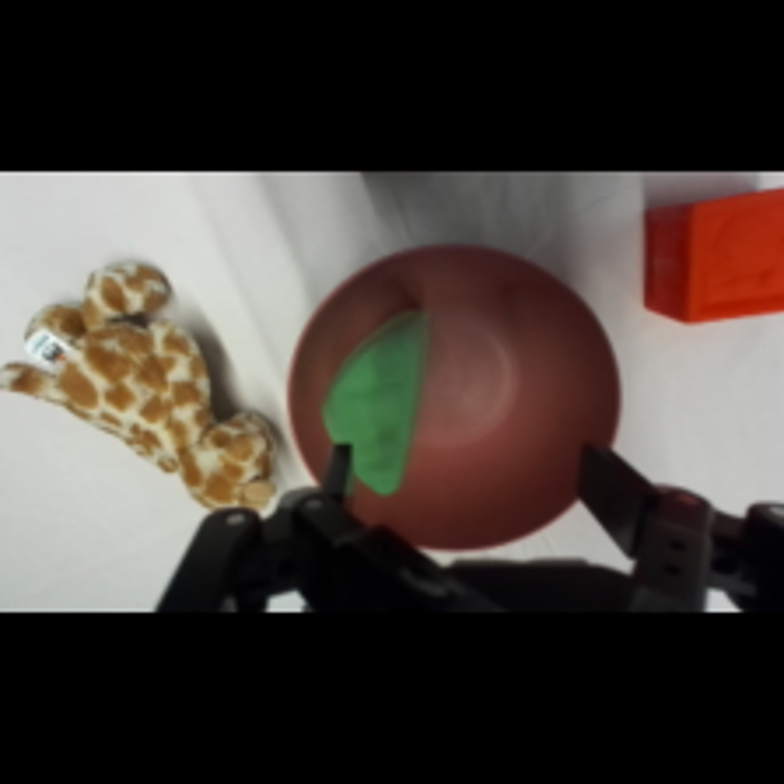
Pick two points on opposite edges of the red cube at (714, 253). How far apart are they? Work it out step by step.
Actual span ≈ 5.4 cm
Edge pixels: (714, 201), (714, 320)
Span in pixels = 320 − 201 = 119 px
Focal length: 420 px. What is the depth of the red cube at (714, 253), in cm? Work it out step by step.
Distance = focal length × actual span / span in pixels = 420 × 5.4 / 119 = 19.1 cm
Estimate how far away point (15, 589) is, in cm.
42.0
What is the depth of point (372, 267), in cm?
21.1
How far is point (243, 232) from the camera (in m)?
0.27
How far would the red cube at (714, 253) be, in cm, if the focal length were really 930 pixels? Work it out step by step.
Distance = focal length × actual span / span in pixels = 930 × 5.4 / 119 = 42.2 cm
